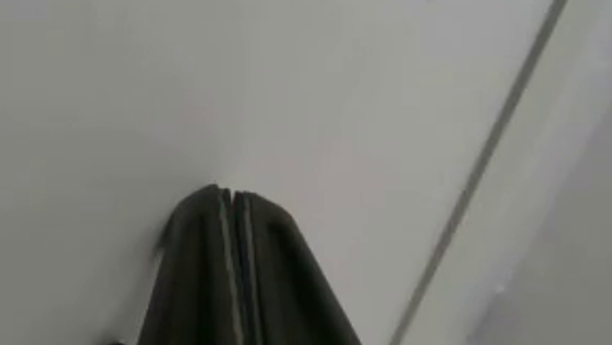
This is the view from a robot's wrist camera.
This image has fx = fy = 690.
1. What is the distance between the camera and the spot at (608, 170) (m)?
approximately 0.85m
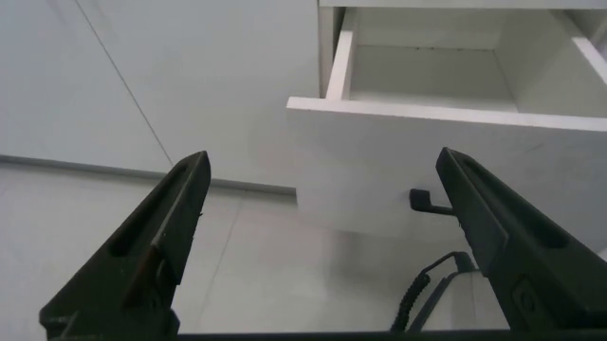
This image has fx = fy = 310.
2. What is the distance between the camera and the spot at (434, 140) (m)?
approximately 0.28m
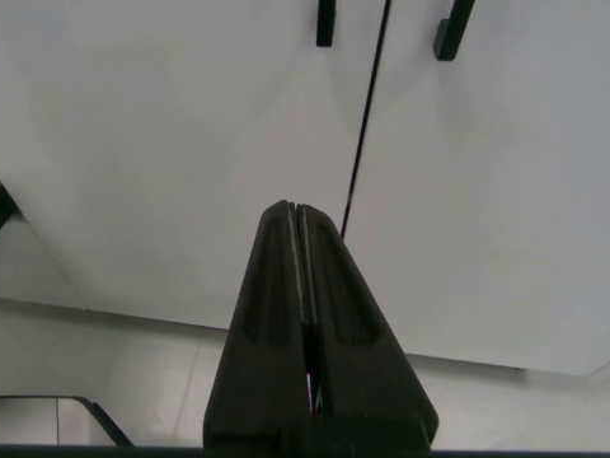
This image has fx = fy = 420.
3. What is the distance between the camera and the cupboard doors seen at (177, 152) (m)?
approximately 0.35m
